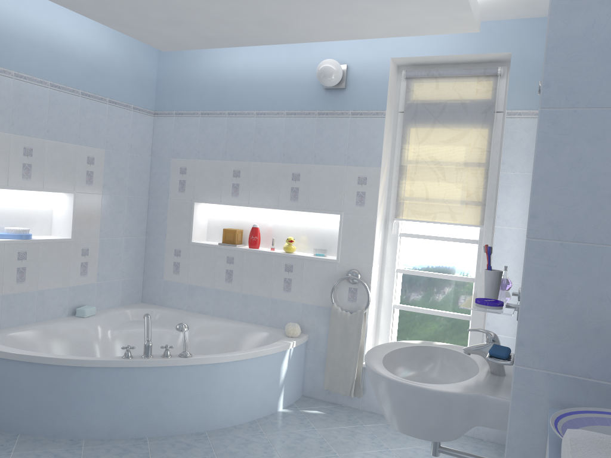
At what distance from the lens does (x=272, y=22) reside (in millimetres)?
3022

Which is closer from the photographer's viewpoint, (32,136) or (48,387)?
(48,387)

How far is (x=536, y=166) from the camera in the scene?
136 centimetres

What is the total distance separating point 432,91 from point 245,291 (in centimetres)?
198

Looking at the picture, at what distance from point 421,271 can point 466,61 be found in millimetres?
1432

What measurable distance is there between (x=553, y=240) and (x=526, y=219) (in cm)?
198

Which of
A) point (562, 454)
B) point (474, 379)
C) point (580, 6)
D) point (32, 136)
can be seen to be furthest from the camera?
point (32, 136)

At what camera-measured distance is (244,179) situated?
158 inches

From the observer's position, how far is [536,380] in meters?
1.36

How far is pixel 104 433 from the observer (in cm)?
291

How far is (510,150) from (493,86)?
0.49 meters

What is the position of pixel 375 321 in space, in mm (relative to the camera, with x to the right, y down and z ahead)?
(495, 656, 3765)

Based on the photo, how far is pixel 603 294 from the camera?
51.0 inches

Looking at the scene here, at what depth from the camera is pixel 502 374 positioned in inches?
71.1

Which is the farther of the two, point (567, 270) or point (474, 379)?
point (474, 379)

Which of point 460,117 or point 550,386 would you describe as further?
point 460,117

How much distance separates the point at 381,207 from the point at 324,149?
0.57 meters

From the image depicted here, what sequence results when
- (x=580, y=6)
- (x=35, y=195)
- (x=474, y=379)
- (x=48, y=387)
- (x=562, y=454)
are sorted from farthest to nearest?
(x=35, y=195)
(x=48, y=387)
(x=474, y=379)
(x=580, y=6)
(x=562, y=454)

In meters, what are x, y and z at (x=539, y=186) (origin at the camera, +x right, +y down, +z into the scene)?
(0.60, -0.11, 1.35)

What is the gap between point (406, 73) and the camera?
143 inches

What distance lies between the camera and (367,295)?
140 inches

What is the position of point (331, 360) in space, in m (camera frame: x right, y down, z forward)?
(0.18, 0.91, 3.66)

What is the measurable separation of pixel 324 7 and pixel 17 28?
6.30ft
